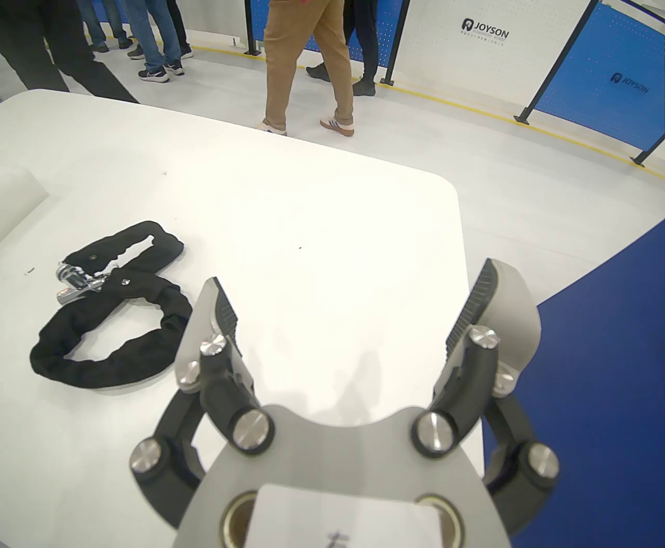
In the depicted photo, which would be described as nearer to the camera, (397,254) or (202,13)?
(397,254)

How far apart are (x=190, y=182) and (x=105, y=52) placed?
3.443 m

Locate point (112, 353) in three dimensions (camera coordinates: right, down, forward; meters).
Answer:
(-0.206, 0.082, 0.202)

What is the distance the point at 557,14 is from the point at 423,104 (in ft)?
3.937

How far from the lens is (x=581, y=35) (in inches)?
73.23

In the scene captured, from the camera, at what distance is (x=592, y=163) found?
2.248 meters

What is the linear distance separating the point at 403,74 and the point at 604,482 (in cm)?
302.8

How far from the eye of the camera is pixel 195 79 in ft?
6.563

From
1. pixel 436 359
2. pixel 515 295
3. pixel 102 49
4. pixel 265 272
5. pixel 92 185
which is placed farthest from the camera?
pixel 102 49

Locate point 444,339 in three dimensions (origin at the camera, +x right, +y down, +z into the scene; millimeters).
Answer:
(112, 87, 279)

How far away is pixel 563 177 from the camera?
1.972 metres

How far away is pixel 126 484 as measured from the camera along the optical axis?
164 mm

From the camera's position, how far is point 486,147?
2034mm

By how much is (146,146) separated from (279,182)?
24.8 cm

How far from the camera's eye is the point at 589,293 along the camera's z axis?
374 mm

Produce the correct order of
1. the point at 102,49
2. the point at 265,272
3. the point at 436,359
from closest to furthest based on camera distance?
the point at 436,359
the point at 265,272
the point at 102,49

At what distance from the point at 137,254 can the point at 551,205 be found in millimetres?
2222

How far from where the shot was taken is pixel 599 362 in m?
0.316

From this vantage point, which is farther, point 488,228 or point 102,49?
point 102,49

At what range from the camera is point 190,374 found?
7.5 centimetres

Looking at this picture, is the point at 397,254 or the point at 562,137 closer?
the point at 397,254

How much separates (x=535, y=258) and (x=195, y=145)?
1613 mm

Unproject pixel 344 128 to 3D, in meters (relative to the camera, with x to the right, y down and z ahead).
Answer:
(0.000, -0.942, 1.742)
